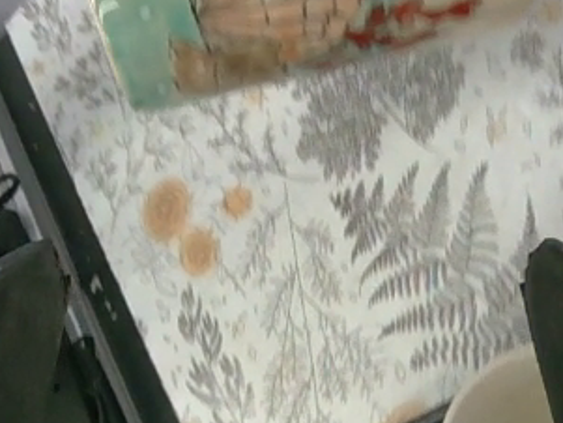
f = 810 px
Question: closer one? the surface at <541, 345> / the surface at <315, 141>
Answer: surface at <541, 345>

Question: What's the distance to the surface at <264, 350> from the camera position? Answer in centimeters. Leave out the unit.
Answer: 45.0

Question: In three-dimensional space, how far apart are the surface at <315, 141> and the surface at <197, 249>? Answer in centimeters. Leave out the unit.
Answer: 9.9

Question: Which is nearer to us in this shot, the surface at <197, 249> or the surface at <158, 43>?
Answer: surface at <158, 43>

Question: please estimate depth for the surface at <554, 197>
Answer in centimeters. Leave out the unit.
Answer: 37.8

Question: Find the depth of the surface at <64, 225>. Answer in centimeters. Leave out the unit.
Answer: 57.9

